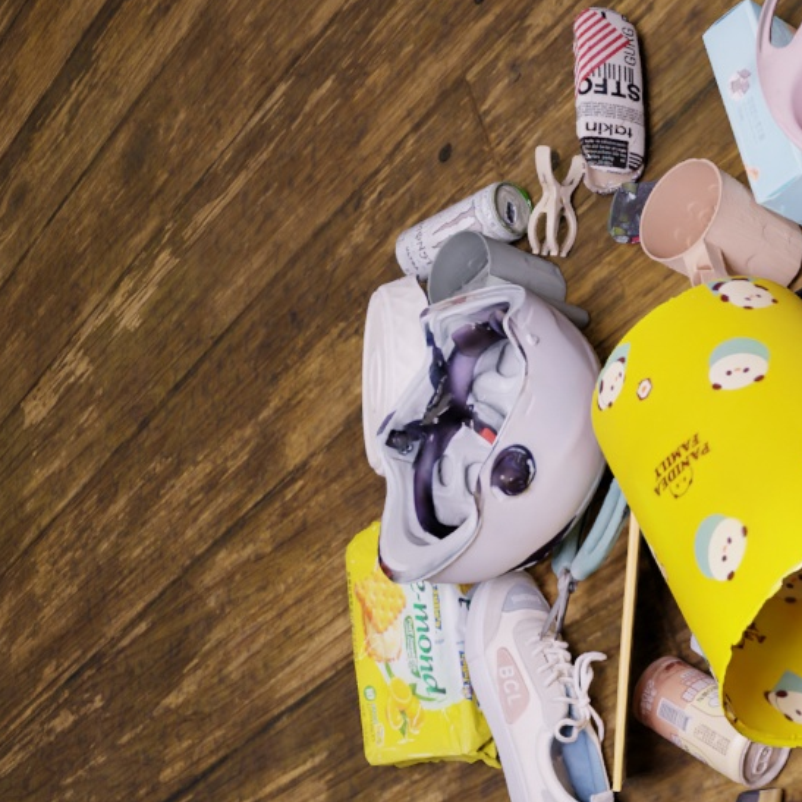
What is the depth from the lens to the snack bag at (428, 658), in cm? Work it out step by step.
Edges: (377, 523), (407, 764)
Actual span across the line of sight ≈ 22.5 cm
Span in pixels = √((407 - 377)² + (764 - 523)²) = 243 px
Focal length ≈ 1350 px
Distance from the camera = focal length × actual span / span in pixels = 1350 × 22.5 / 243 = 125.0 cm
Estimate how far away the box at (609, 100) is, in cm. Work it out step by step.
Edges: (605, 8), (614, 192)
Actual span across the line of sight ≈ 16.6 cm
Span in pixels = √((614 - 605)² + (192 - 8)²) = 184 px
Distance from the camera = focal length × actual span / span in pixels = 1350 × 16.6 / 184 = 121.8 cm
